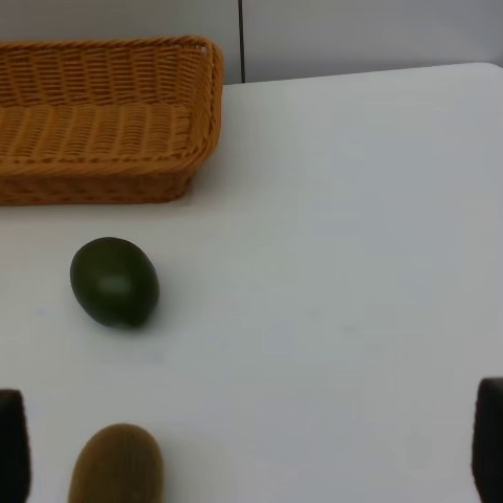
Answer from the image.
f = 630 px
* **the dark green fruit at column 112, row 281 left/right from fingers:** Left 8.2 cm
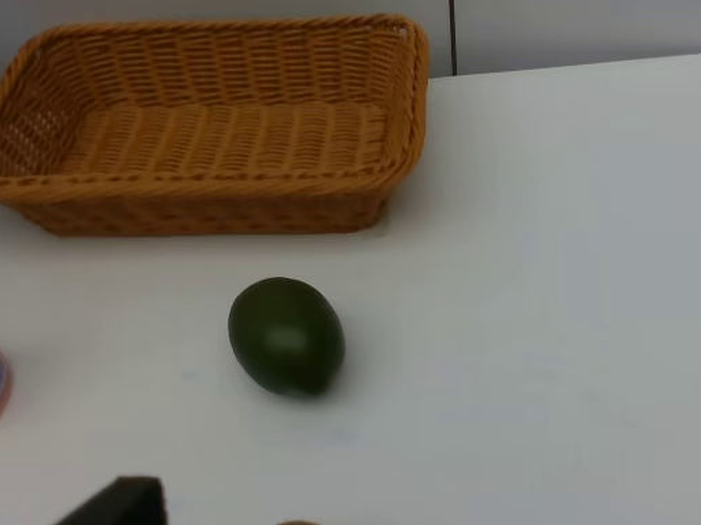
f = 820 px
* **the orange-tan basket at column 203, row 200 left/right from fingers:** Left 14.6 cm
